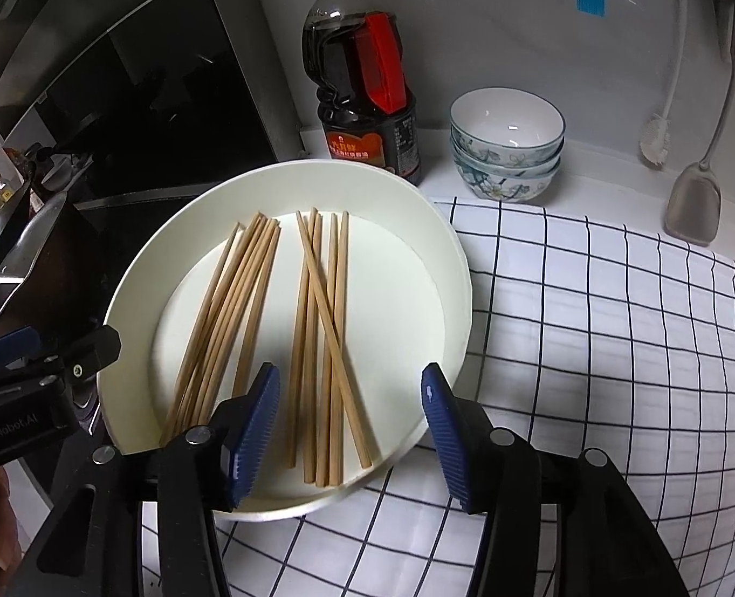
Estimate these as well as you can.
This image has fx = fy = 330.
How far into the scene is the point at (x=473, y=226), counting from the camera?

about 30.6 cm

Give the 3D distance separating the point at (x=473, y=226) and the point at (x=626, y=278).

about 17.0 cm

Depth of the point at (x=626, y=278) from the viewer?

about 25.4 cm

Checking: how far is the point at (x=419, y=287) from the point at (x=347, y=180)?

about 11.6 cm

I need to know if the point at (x=347, y=180) is closer than 67 cm to the camera.

yep

